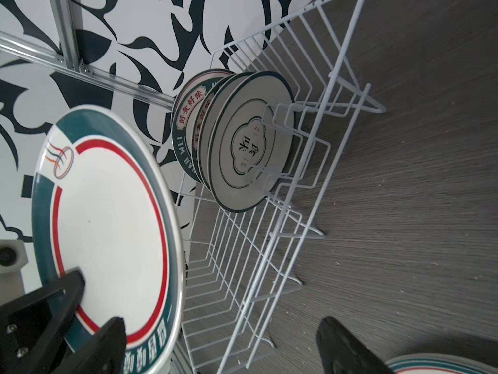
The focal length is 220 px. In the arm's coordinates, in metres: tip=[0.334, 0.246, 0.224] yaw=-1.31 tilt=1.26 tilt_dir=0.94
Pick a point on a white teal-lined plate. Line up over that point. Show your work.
White teal-lined plate: pixel (106, 229)
Going straight down, the gripper lands at: (449, 312)
Error right in the picture: about -0.086 m
Error up in the picture: about 0.053 m
Picture right, in the arm's axes = (cos(yaw), sin(yaw)) = (cos(-1.31), sin(-1.31)) = (0.258, -0.966)
Picture up, in the arm's axes = (-sin(yaw), cos(yaw)) = (0.966, 0.258)
Move = error right * picture right + error up * picture up = -0.086 * (0.258, -0.966) + 0.053 * (0.966, 0.258) = (0.029, 0.097) m
Target = tip + move = (0.334, 0.246) + (0.029, 0.097) = (0.363, 0.343) m
Distance to move = sqrt(0.029^2 + 0.097^2) = 0.101 m
Already lined up (within 0.02 m)? 0.101 >= 0.02, so no
